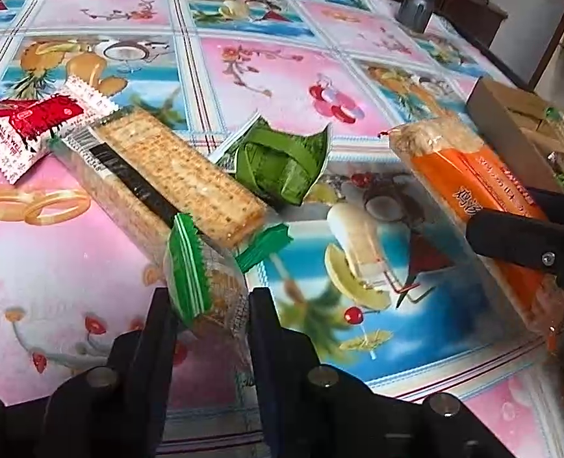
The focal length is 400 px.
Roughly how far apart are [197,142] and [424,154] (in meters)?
0.120

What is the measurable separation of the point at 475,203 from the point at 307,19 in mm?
329

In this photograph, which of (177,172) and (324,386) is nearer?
(324,386)

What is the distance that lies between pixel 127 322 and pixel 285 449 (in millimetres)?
89

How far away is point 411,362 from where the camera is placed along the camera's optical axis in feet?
0.538

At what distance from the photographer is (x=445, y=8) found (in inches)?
50.45

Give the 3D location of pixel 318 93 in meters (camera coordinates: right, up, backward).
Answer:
(0.029, 0.099, -0.285)

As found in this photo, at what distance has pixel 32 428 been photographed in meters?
0.060

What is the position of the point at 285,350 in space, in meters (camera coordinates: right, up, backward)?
(0.002, -0.030, -0.095)

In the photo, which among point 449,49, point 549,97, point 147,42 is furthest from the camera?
point 549,97

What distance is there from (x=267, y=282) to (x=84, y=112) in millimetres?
128

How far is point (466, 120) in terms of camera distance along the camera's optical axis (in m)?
0.345

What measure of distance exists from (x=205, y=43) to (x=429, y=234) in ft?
0.729

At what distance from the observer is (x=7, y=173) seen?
0.152m

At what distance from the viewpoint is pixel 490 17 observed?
4.517 feet

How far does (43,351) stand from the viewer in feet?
0.394

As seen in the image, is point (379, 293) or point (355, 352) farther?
point (379, 293)

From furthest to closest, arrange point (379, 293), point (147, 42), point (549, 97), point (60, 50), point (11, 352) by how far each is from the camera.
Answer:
point (549, 97)
point (147, 42)
point (60, 50)
point (379, 293)
point (11, 352)

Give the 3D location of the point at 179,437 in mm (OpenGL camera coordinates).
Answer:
(-31, -71, -118)

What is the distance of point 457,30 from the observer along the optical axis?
594mm

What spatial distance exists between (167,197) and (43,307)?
0.067m

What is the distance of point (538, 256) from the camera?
0.418ft

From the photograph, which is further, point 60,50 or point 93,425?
point 60,50
